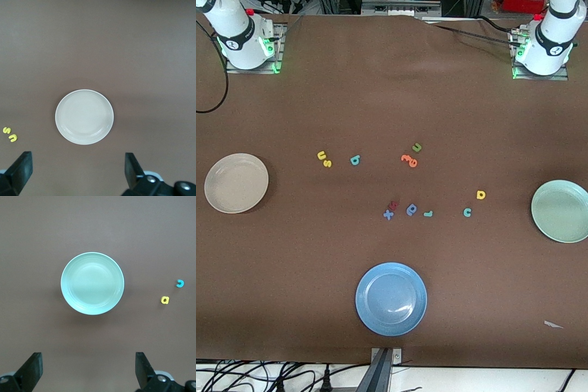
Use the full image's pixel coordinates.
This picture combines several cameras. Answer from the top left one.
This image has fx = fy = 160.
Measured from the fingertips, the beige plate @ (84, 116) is 0.39 m away.
